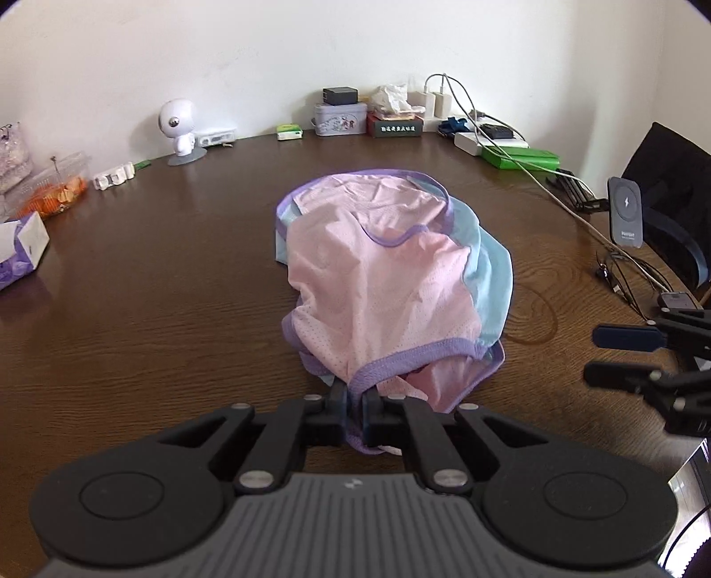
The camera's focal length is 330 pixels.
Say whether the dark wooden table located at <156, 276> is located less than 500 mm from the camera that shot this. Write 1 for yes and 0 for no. 1
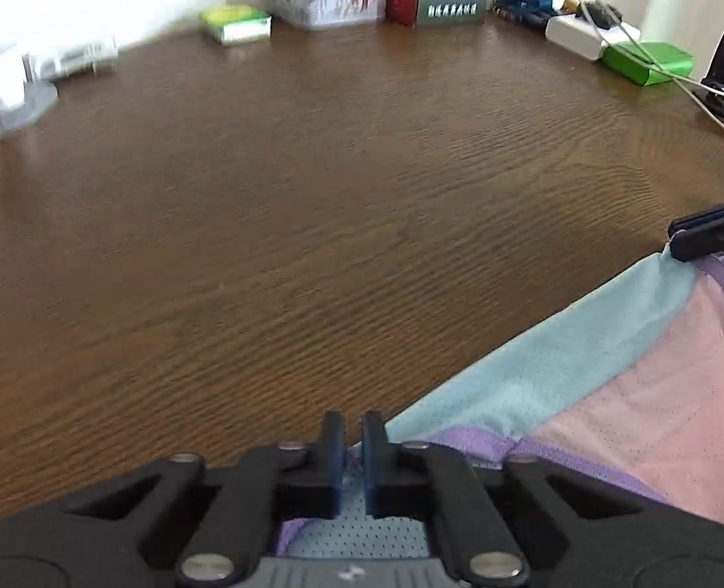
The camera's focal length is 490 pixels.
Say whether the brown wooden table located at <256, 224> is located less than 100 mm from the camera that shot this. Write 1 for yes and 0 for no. 0
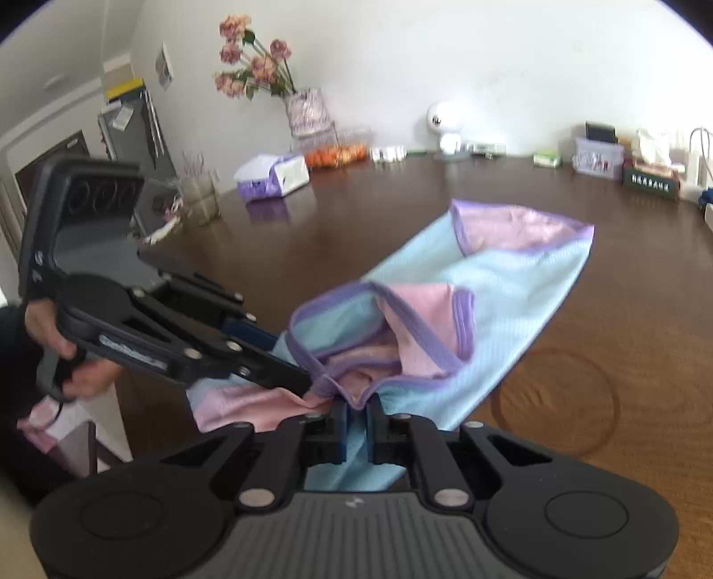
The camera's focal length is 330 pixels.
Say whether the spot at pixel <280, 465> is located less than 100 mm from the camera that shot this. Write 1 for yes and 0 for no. 1
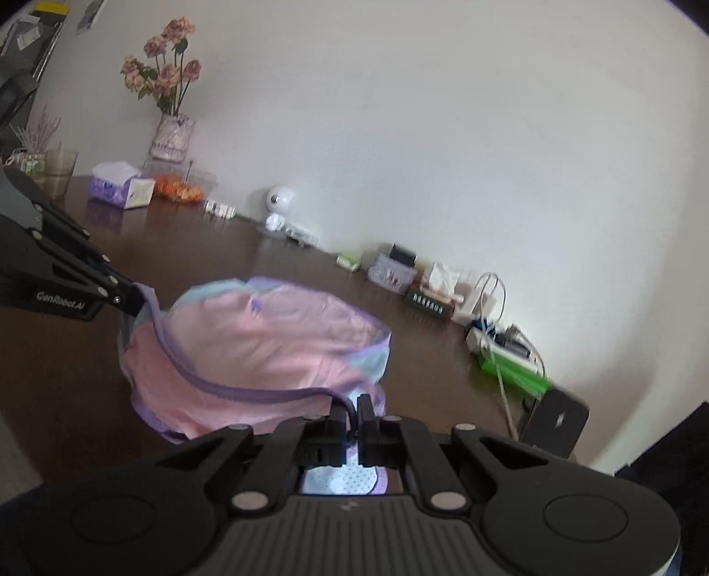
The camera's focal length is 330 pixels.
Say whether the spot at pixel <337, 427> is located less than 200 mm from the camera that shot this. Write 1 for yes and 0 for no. 1
